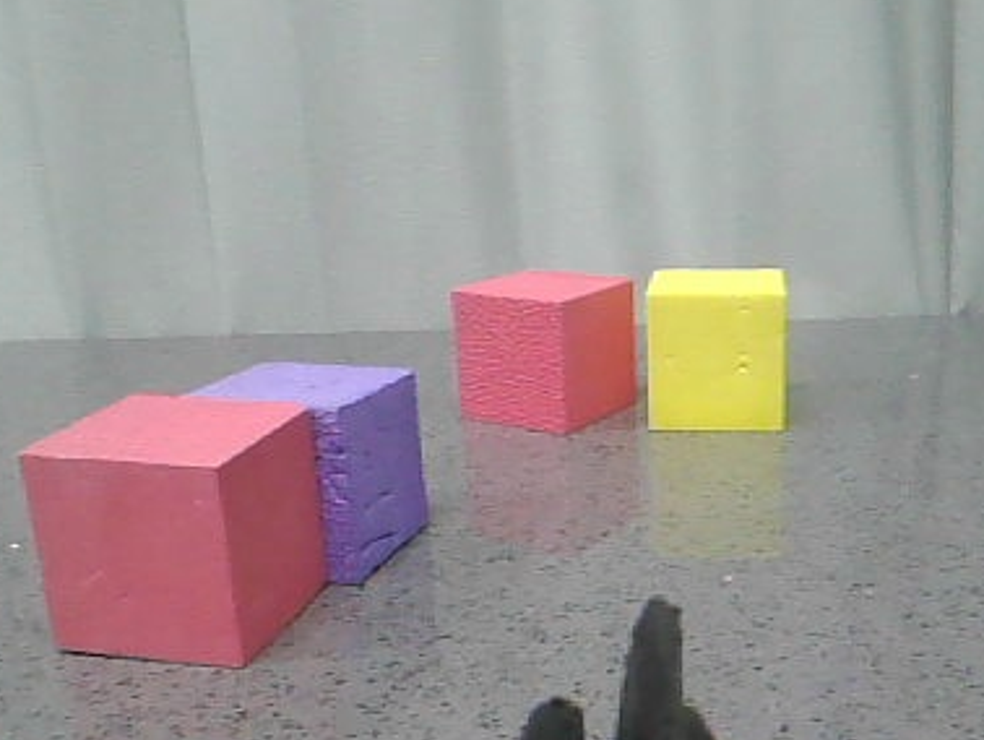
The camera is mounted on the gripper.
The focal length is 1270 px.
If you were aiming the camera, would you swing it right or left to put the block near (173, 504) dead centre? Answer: left
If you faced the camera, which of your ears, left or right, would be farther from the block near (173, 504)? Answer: left
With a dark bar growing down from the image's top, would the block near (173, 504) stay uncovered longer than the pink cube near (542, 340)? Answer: yes
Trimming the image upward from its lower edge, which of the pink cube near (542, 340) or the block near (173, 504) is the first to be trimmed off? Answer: the block
